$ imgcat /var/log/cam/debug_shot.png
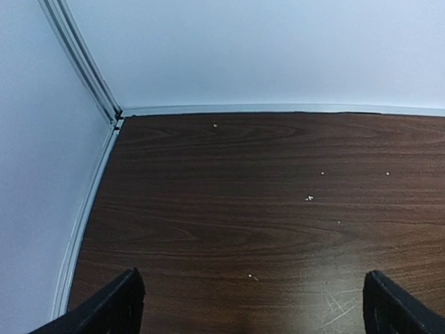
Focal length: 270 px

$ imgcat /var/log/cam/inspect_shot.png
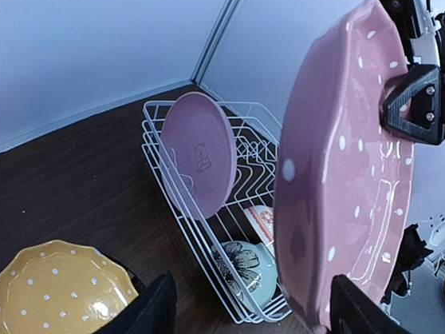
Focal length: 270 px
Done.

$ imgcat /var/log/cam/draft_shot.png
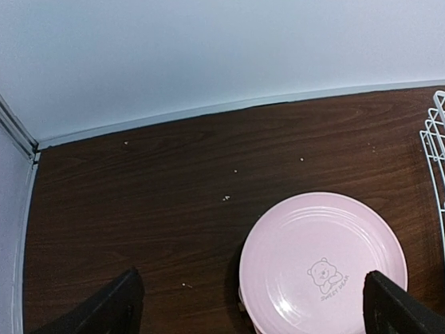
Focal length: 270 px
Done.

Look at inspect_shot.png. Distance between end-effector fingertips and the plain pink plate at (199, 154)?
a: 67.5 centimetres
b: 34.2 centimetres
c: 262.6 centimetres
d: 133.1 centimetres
b
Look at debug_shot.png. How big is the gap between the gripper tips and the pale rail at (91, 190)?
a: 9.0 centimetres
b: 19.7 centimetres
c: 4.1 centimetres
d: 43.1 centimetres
d
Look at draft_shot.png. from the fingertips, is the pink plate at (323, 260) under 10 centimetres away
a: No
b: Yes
a
